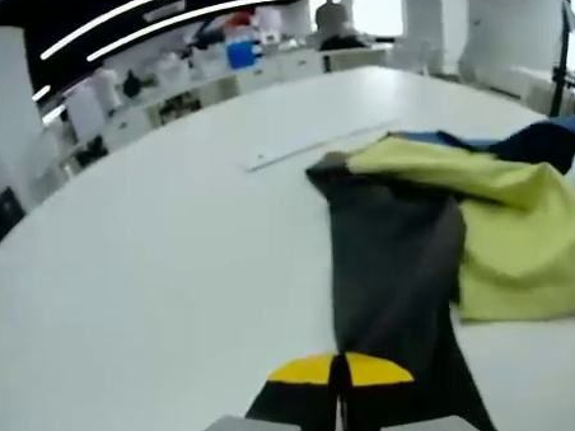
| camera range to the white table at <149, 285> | 24 centimeters. |
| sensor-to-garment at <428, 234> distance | 19 centimeters. |
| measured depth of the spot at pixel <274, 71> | 204 centimeters. |
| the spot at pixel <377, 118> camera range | 46 centimeters. |
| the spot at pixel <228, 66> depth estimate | 202 centimeters. |
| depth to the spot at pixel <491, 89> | 318 centimeters. |
